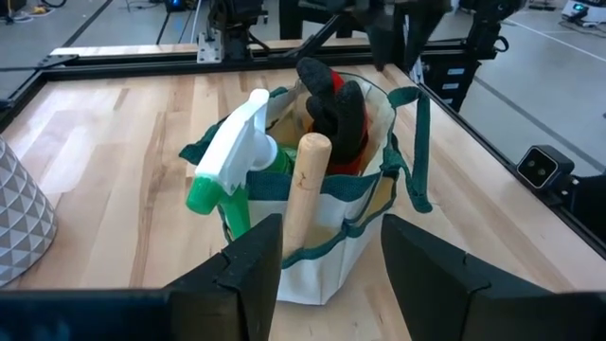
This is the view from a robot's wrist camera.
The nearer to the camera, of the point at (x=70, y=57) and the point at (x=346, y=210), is the point at (x=346, y=210).
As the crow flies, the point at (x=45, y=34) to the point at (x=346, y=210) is 401.6 cm.
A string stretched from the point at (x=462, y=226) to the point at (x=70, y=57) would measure 78.2 cm.
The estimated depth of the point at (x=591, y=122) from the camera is 228.0 cm.
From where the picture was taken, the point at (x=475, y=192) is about 40.7 cm away.
